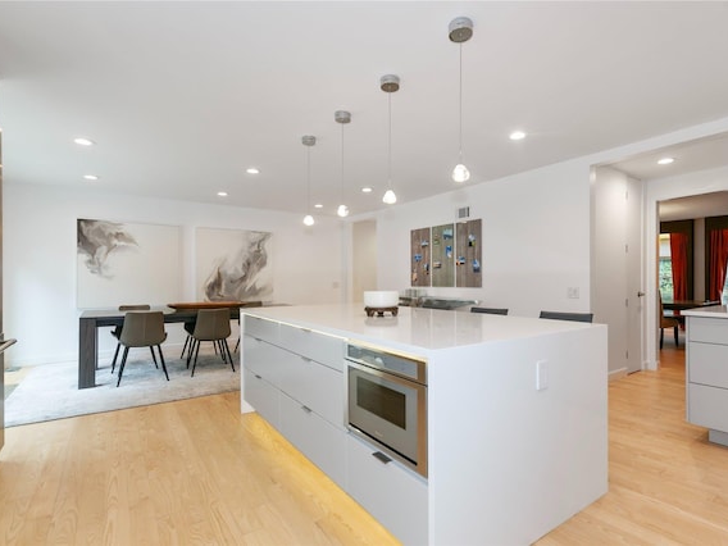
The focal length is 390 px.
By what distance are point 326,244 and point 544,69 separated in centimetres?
596

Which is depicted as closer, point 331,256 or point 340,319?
point 340,319

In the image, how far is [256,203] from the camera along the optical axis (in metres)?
6.55

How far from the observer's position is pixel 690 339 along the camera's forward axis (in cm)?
269

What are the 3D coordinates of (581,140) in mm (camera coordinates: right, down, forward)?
(1987, -1211, 3490)

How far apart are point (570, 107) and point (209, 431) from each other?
3.66 meters

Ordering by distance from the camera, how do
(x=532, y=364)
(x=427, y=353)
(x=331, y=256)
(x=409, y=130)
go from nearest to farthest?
(x=427, y=353) < (x=532, y=364) < (x=409, y=130) < (x=331, y=256)

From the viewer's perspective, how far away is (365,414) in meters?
1.75

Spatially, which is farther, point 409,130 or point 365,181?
point 365,181

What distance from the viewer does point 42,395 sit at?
13.0 ft

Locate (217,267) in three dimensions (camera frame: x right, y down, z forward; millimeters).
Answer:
(-2483, -95, 6648)

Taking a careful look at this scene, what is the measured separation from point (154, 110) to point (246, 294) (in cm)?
430

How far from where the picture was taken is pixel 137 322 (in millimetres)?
4398

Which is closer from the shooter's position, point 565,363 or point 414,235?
point 565,363

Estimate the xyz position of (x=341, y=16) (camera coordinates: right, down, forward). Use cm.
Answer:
(-11, -122, 185)

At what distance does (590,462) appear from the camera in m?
1.91

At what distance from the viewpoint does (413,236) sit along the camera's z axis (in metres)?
6.29

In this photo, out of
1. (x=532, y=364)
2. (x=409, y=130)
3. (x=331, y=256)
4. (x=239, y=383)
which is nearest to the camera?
(x=532, y=364)

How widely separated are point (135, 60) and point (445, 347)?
92.6 inches

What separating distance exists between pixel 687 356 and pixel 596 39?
223 cm

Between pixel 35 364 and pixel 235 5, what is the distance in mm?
5813

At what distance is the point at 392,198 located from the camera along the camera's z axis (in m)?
3.04

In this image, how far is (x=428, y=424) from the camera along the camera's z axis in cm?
136
